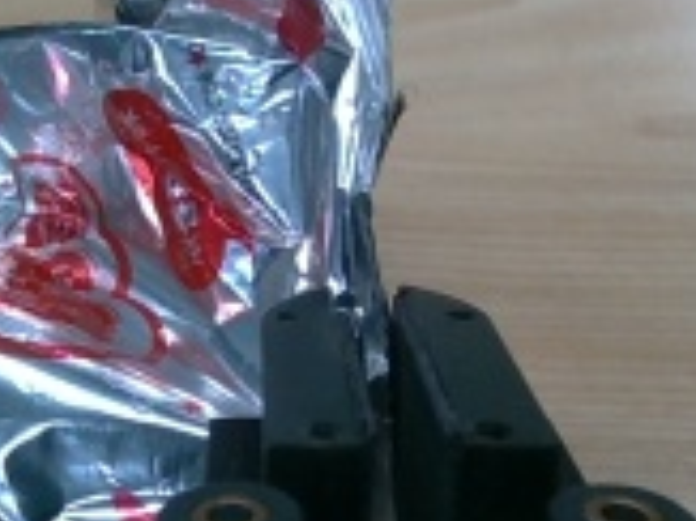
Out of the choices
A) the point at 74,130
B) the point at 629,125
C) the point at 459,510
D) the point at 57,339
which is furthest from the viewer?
the point at 629,125

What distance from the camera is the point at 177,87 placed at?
0.138 metres

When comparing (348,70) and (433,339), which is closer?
(433,339)

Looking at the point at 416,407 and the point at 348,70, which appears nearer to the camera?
the point at 416,407

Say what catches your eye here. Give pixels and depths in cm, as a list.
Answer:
- foil wrapper (27, 262): 12.3 cm

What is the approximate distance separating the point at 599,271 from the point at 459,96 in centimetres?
6.9

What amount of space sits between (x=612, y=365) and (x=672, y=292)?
20 mm

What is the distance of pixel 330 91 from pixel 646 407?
3.15 inches

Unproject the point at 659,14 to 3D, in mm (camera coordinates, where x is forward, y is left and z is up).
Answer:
(235, -76, 60)

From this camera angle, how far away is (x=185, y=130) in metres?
0.134

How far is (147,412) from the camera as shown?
0.361 feet

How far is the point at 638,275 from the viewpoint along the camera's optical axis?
18.4 centimetres

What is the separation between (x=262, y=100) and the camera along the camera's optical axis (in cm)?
13.6

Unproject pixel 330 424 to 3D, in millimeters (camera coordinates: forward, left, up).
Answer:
(80, 2, -14)

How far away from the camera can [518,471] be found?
0.255ft

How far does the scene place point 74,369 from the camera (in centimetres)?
11.2

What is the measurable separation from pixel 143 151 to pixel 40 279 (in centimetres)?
2.4

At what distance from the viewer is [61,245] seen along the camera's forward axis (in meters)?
0.125
